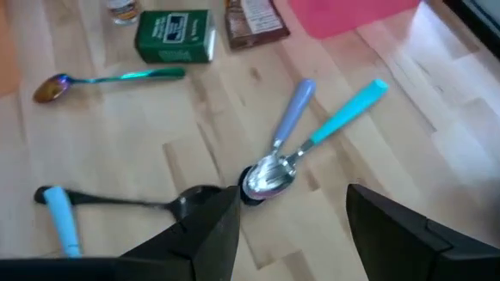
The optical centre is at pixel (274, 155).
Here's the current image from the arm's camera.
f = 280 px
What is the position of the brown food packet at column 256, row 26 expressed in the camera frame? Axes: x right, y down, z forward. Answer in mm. (-24, -165, 357)
